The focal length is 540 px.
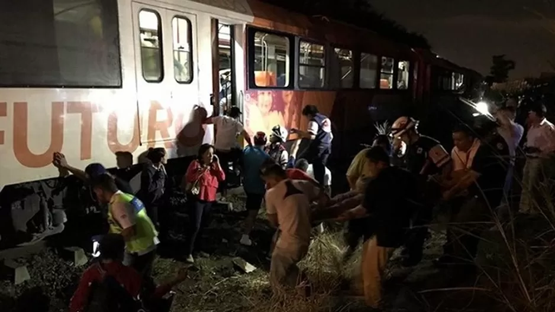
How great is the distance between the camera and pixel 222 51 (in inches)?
356

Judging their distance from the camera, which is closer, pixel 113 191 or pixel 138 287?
pixel 138 287

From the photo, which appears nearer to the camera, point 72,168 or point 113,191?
point 113,191

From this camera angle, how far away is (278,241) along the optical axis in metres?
4.60

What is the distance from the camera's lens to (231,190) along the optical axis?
345 inches

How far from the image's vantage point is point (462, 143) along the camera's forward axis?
536 cm

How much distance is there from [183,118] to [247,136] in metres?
1.07

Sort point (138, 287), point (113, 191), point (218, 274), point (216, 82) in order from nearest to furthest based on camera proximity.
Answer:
point (138, 287) → point (113, 191) → point (218, 274) → point (216, 82)

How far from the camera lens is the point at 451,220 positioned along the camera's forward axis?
17.9 ft

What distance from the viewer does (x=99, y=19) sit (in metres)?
5.59

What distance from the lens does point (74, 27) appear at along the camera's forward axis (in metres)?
5.32

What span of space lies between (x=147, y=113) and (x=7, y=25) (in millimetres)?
1907

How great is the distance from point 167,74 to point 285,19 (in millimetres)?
3776

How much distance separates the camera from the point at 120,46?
229 inches

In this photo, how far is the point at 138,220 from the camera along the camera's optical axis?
13.3 feet

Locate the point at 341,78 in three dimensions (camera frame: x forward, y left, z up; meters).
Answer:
(11.95, -1.42, 1.74)

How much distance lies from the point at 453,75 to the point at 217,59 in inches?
706

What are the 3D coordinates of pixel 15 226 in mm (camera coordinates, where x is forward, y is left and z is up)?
(5387, 2634, -711)

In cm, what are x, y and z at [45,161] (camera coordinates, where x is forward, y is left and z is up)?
(503, 218, -5)

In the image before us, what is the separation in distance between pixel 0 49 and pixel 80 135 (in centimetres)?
111

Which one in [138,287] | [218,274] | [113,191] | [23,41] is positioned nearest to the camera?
[138,287]

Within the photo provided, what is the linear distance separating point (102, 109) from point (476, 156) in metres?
3.79

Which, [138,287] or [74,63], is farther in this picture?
[74,63]
